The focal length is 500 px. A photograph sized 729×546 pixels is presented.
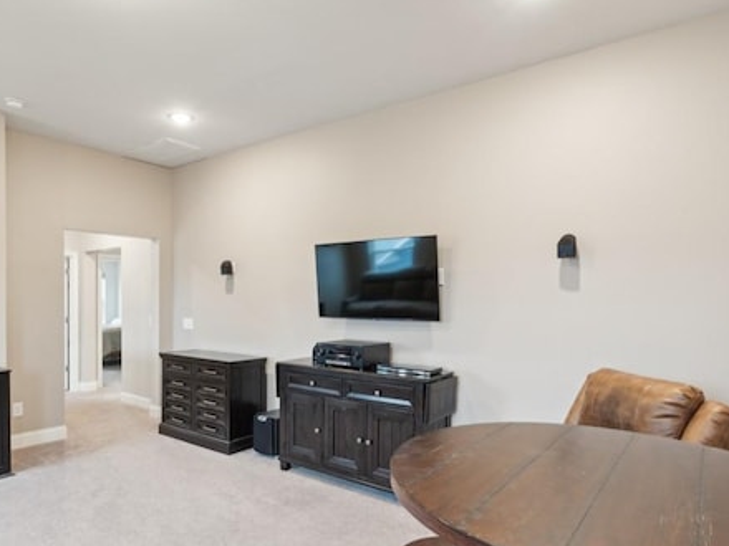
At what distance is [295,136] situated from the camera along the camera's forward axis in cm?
476

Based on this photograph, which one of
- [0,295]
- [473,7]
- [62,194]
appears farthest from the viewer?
[62,194]

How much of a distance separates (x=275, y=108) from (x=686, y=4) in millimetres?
2725

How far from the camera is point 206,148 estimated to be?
16.9 feet

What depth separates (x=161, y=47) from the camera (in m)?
3.08

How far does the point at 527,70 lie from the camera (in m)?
3.55

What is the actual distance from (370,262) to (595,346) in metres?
1.68

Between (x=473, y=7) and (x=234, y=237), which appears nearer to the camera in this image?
(x=473, y=7)

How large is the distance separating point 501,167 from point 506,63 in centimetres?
67

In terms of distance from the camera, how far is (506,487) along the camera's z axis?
52.5 inches

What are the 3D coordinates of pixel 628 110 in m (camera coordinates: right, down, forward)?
(1.55, -0.96, 3.19)

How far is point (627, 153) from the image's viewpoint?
3181mm

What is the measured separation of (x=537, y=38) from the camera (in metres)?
3.18

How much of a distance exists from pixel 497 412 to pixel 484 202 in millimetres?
1487

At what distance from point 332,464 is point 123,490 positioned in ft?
5.05

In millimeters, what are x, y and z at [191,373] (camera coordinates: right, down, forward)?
(-1711, 989, 4719)

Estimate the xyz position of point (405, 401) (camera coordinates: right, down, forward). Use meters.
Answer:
(0.27, 0.89, 3.43)

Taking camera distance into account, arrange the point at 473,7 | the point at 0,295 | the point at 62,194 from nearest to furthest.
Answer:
the point at 473,7 < the point at 0,295 < the point at 62,194

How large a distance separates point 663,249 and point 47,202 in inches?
200

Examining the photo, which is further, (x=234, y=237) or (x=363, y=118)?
(x=234, y=237)

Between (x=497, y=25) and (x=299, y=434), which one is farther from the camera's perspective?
(x=299, y=434)

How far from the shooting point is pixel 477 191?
3.72 meters

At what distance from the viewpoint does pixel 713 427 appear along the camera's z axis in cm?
212
